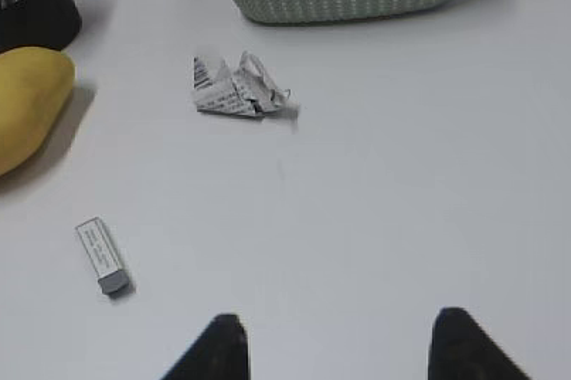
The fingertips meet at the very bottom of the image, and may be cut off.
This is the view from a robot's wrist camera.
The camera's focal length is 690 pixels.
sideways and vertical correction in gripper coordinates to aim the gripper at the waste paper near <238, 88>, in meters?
0.062 m to the left and 0.040 m down.
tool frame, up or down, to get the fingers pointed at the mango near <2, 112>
Down.
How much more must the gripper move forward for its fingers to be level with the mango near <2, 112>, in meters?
0.315 m.
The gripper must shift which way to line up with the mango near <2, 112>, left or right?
Left.
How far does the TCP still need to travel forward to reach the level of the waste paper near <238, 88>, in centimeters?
37.0 cm.
